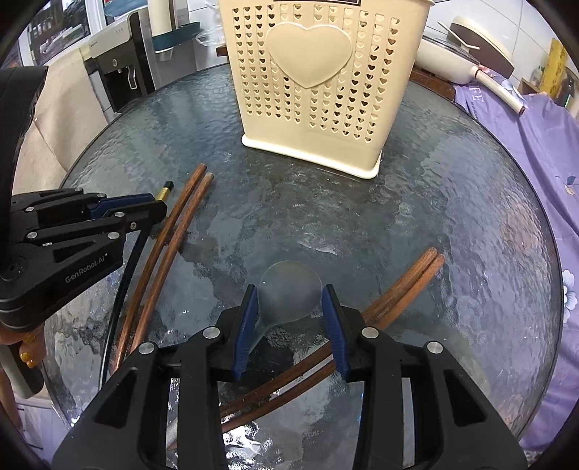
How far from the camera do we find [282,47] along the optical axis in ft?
0.357

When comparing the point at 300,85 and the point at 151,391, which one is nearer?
the point at 151,391

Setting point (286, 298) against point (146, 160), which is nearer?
point (286, 298)

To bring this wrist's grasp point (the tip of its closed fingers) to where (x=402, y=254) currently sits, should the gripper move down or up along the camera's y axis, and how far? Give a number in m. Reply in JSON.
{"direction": "up", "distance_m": 0.021}

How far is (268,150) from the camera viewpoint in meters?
0.197

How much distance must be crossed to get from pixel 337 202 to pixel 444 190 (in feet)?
0.392

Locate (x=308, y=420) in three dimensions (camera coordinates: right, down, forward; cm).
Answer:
(1.1, 10.4, 9.1)

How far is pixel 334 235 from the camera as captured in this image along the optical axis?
15.3 cm

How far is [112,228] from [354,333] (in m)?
0.134

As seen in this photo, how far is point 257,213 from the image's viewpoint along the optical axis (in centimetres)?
16.2

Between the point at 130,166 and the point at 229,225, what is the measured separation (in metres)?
0.161

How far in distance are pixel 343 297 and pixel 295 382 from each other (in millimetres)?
59

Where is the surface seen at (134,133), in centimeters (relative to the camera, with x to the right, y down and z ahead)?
(-22.4, -14.5, 24.2)

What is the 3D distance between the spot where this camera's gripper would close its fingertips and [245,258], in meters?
0.038

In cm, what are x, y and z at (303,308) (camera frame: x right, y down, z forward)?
(0.8, 4.2, 12.1)

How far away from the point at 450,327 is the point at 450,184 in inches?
5.80

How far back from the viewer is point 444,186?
0.183m

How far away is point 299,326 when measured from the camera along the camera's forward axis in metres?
0.121

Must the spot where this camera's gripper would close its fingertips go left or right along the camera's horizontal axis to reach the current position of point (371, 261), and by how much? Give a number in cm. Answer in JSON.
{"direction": "right", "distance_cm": 5.5}

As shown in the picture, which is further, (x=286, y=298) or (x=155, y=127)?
(x=155, y=127)

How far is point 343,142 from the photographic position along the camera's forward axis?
16.2cm

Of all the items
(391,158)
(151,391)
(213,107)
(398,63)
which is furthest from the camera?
(213,107)

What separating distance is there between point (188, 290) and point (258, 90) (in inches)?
6.22

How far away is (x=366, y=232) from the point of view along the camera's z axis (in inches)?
6.07

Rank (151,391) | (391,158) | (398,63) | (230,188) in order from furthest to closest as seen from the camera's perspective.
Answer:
(391,158), (230,188), (398,63), (151,391)

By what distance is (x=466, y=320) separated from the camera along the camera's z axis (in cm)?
11.6

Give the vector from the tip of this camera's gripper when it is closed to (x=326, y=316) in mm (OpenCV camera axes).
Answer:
(18, 6, -24)
